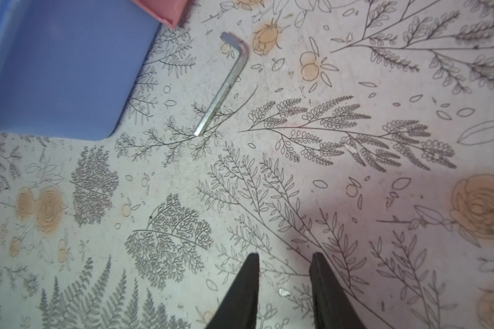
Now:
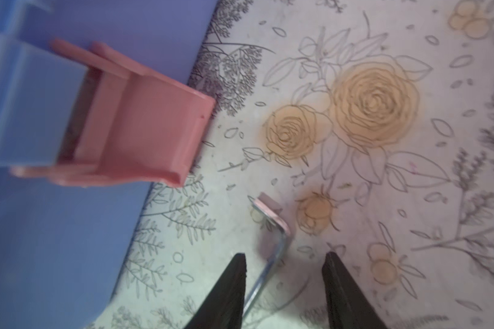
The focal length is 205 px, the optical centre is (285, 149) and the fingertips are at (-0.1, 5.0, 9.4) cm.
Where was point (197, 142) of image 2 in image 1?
out of view
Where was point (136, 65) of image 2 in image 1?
out of view
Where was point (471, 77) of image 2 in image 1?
out of view
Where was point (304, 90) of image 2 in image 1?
out of view
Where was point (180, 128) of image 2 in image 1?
out of view
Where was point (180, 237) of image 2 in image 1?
[170, 74]
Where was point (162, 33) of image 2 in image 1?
out of view
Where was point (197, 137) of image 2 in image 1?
out of view
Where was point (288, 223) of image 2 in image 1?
[245, 48]
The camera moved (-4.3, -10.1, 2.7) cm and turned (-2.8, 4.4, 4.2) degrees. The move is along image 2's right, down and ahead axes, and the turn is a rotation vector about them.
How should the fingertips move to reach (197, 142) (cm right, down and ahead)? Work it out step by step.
Same point in image 1: out of view, so can't triangulate
Depth by eye ≈ 10.8 cm
Right of the camera = (x - centre x) × depth / focal length = (197 - 285) × 10.8 / 205 = -4.6 cm
Down from the camera = (y - centre y) × depth / focal length = (142 - 149) × 10.8 / 205 = -0.4 cm
Offset = (right, down, depth) - fingertips = (-4.6, -0.4, 10.8) - (-0.1, 5.0, 9.4) = (-4.5, -5.4, 1.4) cm
Between the fingers? no
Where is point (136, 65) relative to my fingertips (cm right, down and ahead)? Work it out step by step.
Same point in image 1: out of view, so can't triangulate
Depth by eye ≈ 7.5 cm
Right of the camera ≈ -5.4 cm
Down from the camera ≈ -2.9 cm
Offset = (right, down, depth) - fingertips = (-5.4, -2.9, 7.5) - (-0.1, 5.0, 9.4) = (-5.3, -7.9, -1.9) cm
Between the fingers? no
